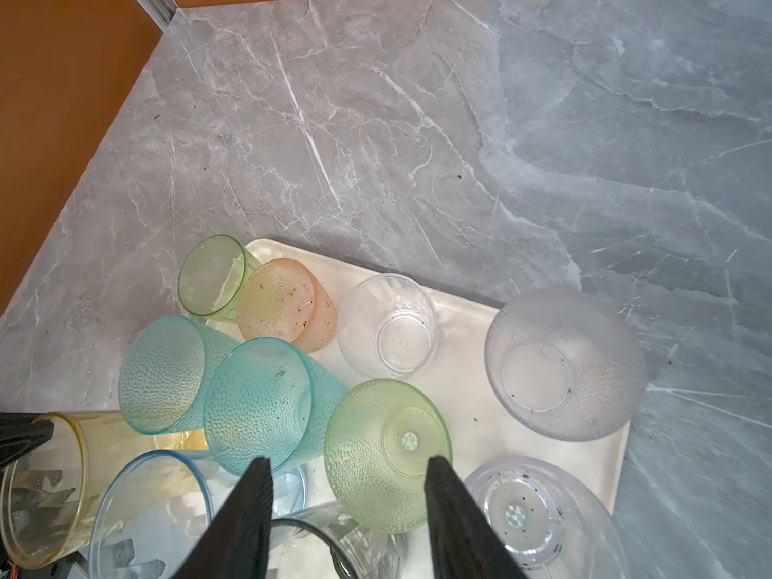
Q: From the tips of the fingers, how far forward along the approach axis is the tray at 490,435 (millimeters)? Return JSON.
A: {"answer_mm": 128}
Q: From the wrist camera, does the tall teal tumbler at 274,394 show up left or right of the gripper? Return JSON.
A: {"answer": "left"}
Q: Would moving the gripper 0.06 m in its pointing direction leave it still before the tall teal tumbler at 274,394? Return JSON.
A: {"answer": true}
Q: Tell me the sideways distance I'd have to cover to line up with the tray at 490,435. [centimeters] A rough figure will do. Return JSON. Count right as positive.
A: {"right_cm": 11}
